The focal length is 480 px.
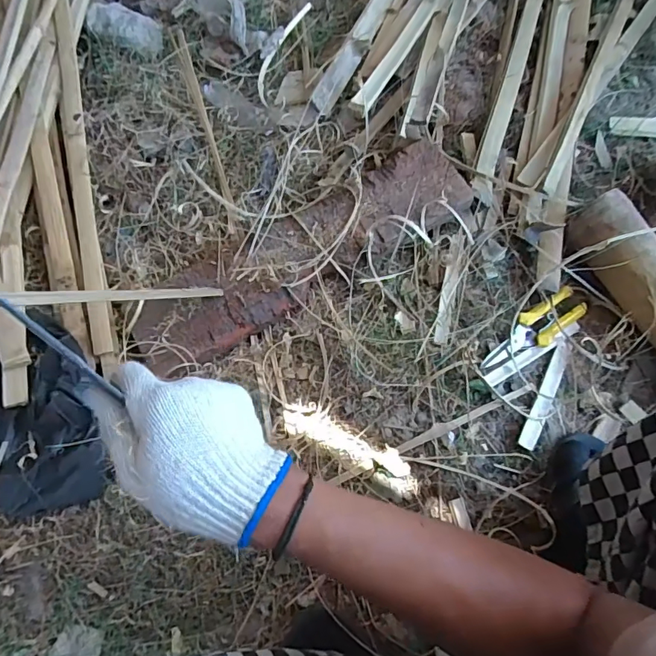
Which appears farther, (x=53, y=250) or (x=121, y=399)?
(x=53, y=250)

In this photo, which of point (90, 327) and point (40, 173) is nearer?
point (90, 327)

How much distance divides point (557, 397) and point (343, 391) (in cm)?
28.3

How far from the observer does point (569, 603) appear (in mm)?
306

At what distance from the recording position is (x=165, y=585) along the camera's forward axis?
54.7 centimetres

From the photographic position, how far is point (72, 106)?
2.326 feet

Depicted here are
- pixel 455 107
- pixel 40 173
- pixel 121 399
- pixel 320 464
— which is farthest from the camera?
pixel 455 107

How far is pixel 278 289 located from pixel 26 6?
0.64 metres

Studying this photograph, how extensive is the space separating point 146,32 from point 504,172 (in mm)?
612

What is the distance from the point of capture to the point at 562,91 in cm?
74.0

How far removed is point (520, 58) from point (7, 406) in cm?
86.3

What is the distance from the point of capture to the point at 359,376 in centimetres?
62.3

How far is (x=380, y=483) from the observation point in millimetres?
594

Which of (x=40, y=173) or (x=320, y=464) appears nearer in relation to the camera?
(x=320, y=464)

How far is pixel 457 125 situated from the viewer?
743mm

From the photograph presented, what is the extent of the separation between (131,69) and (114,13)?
0.407ft

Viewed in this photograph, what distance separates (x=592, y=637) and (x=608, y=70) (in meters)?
0.77

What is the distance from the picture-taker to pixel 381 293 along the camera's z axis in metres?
0.65

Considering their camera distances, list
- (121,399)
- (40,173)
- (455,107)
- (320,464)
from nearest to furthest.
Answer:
(121,399) → (320,464) → (40,173) → (455,107)

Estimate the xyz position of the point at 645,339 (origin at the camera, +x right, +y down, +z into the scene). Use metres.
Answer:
(0.411, 0.014, 0.618)

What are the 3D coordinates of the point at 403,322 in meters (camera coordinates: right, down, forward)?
(0.100, -0.008, 0.638)

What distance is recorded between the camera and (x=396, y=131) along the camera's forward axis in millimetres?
701

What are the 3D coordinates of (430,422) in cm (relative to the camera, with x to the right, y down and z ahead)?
(13.2, 12.1, 61.5)
